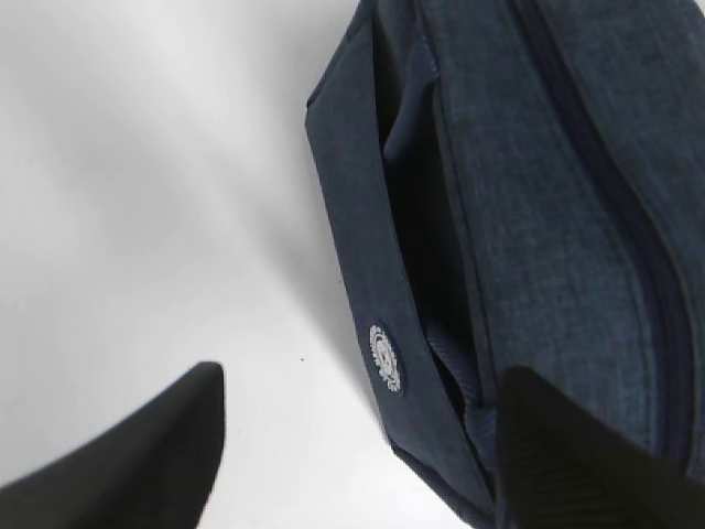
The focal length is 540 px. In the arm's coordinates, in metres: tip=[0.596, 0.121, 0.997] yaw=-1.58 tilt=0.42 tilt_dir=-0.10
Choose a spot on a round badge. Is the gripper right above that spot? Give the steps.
Round badge: pixel (387, 358)
Where the gripper would land: (344, 323)
Offset right in the picture ≈ 0.014 m
Offset up in the picture ≈ -0.004 m
Picture right, in the arm's axes = (cos(yaw), sin(yaw)) = (cos(-1.58), sin(-1.58)) = (-0.009, -1.000)
Picture up, in the arm's axes = (-sin(yaw), cos(yaw)) = (1.000, -0.009)
Move = offset right · picture right + offset up · picture up = 0.014 · (-0.009, -1.000) + (-0.004) · (1.000, -0.009) = (-0.004, -0.014) m
New position = tip + move = (0.596, 0.121) + (-0.004, -0.014) = (0.592, 0.107) m
Length of the move = √((-0.004)² + (-0.014)²) = 0.015 m
Lined up (within 0.02 m)? 0.015 < 0.02, so yes
